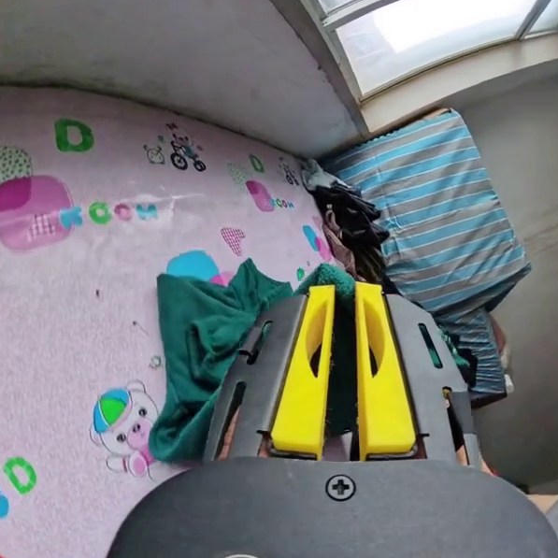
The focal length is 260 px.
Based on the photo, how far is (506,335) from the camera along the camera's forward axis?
194.6cm

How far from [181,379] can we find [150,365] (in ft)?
0.187

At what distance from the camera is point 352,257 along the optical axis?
1.301 meters

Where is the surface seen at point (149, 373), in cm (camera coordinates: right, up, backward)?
(-21.9, -14.9, -39.6)

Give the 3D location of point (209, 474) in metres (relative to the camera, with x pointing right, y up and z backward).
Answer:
(-0.018, -0.045, -0.051)

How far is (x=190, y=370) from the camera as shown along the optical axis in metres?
0.422

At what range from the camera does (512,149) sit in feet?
4.852

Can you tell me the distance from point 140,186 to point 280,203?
639 mm

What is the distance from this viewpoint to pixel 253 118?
953mm

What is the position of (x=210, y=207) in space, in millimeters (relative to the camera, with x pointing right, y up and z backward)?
(-190, 192, -706)

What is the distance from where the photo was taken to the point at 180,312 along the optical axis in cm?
46.3

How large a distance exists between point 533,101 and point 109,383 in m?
3.107

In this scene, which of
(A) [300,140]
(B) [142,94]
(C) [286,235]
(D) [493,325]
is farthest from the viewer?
(D) [493,325]

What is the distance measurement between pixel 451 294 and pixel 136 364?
73.20 inches

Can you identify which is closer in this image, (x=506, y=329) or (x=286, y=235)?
(x=286, y=235)

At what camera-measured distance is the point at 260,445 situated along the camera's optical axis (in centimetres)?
6.2

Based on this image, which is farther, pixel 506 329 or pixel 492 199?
pixel 506 329

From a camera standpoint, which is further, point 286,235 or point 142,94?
point 286,235

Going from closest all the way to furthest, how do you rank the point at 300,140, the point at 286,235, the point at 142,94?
the point at 142,94 < the point at 286,235 < the point at 300,140

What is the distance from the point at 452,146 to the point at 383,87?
0.595 meters

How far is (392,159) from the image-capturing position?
4.814 feet

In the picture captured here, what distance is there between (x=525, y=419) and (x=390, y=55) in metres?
4.108

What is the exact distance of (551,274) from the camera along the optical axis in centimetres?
159.6
